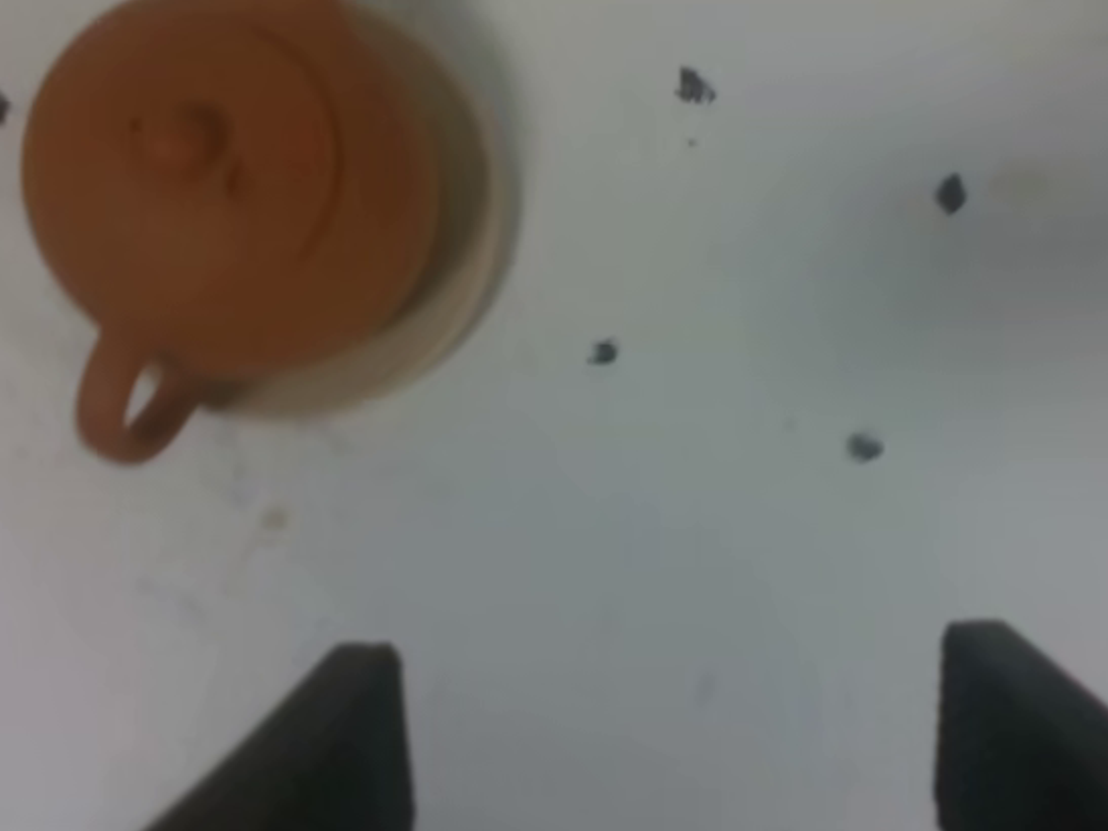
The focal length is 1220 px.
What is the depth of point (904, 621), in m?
0.31
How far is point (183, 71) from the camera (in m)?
0.24
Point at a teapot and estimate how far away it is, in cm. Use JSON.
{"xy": [221, 175], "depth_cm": 24.3}
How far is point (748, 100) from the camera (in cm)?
31.3
